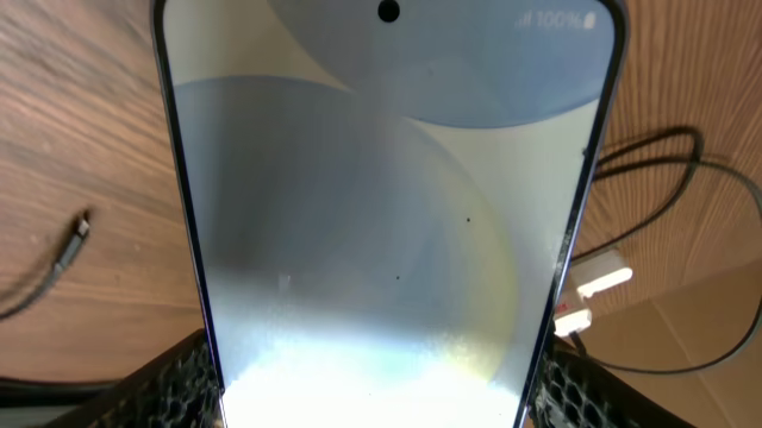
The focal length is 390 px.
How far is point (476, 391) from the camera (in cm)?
9.1
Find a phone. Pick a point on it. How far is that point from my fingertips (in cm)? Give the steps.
Where the fingertips would meet: at (378, 351), depth ≈ 9.5 cm
Phone: at (387, 123), depth ≈ 6.9 cm
Ahead = object depth - fingertip depth = 6.9 - 9.5 = -2.6 cm
Right of the fingertips ≈ 0.2 cm
Down from the fingertips ≈ -5.0 cm
Total distance = sqrt(ahead^2 + right^2 + down^2) = sqrt((-2.6)^2 + 0.2^2 + (-5.0)^2) = 5.6 cm
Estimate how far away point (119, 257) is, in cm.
21.6
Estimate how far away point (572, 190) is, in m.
0.07
